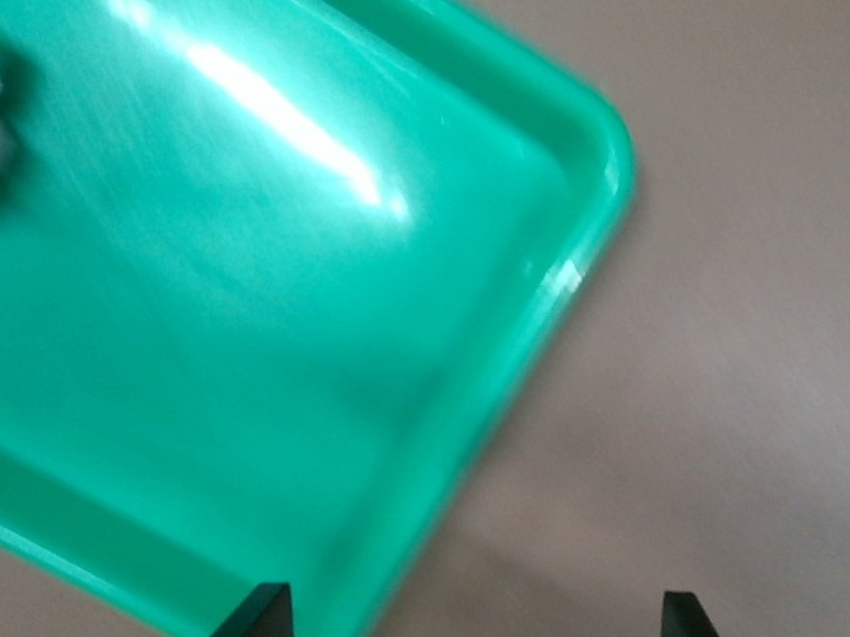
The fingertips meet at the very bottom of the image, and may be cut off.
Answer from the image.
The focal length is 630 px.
Input: What side-to-side motion aligns the claw with the green tray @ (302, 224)?
Output: left 7.1 centimeters
Input: how far till the fingertips are even with the green tray
Output: about 8.3 centimeters
Input: Before grasping, in my camera's picture, do I need to go up or down to point straight at the green tray?
Output: up
